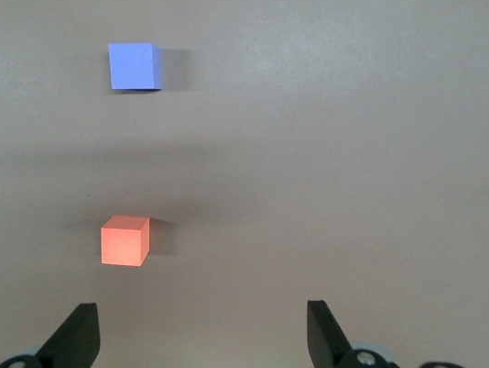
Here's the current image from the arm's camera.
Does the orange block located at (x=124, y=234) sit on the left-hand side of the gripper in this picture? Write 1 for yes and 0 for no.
1
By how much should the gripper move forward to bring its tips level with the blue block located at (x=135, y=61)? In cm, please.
33.9 centimeters
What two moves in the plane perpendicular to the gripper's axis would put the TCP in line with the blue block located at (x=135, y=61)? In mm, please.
Left by 109 millimeters, up by 180 millimeters
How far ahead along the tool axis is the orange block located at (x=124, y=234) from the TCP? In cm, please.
37.8 centimeters
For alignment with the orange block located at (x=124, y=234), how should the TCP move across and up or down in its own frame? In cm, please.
Left by 14.4 centimeters, down by 7.0 centimeters
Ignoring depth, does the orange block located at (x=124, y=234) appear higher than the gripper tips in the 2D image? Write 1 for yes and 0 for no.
1
